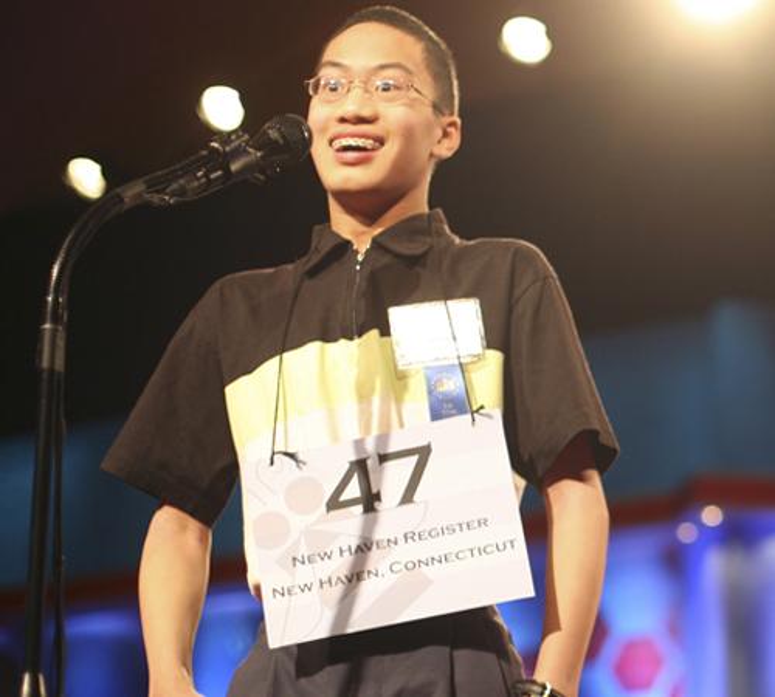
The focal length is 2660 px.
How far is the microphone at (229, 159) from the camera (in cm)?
286.3
